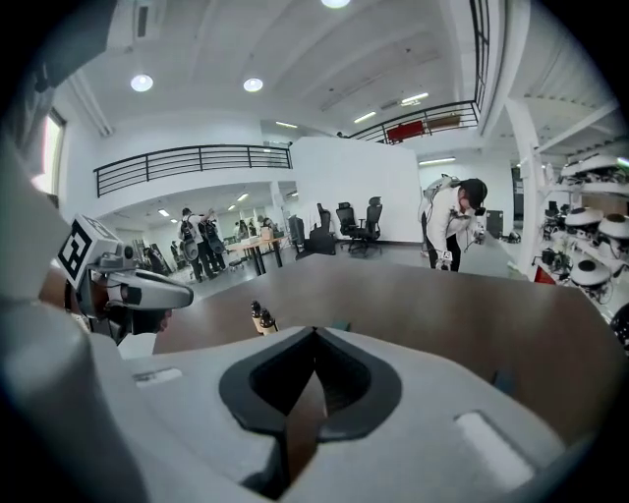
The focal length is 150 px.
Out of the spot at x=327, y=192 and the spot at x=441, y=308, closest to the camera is the spot at x=441, y=308.
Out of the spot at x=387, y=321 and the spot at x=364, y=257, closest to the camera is the spot at x=387, y=321.
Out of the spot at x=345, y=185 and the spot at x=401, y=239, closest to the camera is the spot at x=401, y=239.
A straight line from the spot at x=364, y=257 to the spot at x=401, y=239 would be 1.1 m long.
